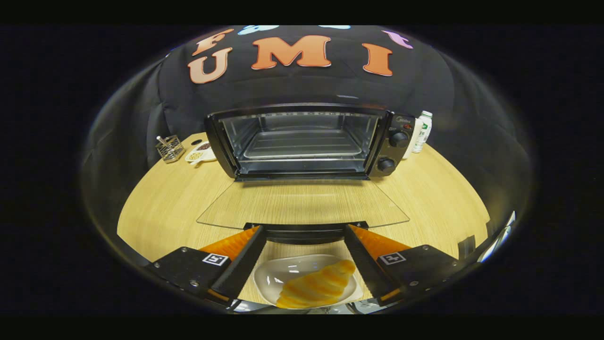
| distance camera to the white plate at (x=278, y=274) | 7.3 inches. |
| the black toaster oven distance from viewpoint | 14.7 inches. |
